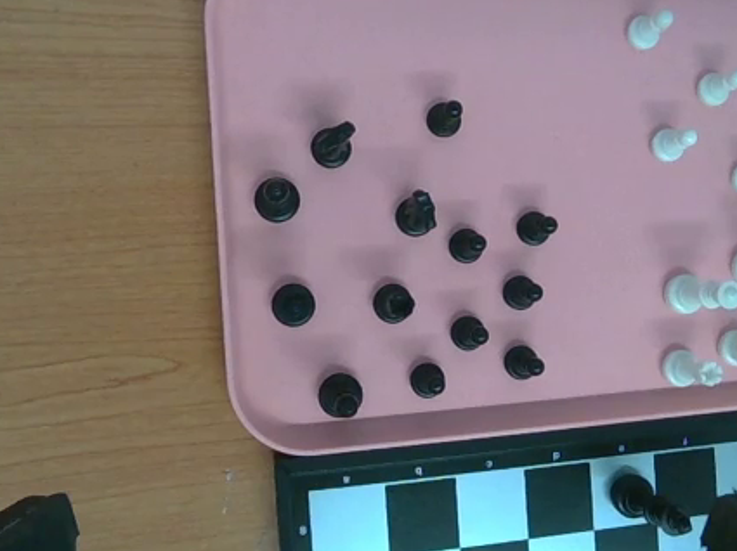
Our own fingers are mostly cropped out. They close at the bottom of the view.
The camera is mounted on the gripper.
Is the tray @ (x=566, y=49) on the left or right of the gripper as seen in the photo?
right
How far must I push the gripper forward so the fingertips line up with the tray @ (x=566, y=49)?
roughly 0.269 m
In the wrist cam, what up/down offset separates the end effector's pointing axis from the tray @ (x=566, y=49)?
up: 0.042 m
